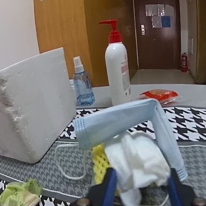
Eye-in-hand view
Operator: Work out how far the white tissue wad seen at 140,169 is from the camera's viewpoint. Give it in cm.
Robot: About 12.0 cm.
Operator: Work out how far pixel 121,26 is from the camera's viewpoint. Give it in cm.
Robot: About 237.0 cm.
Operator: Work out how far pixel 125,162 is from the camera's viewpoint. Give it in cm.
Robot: About 12.7 cm.
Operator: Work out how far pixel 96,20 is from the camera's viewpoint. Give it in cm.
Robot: About 149.4 cm.
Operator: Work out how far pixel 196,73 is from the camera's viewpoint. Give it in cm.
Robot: About 241.1 cm.
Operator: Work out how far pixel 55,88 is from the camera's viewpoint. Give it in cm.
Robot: About 30.0 cm.
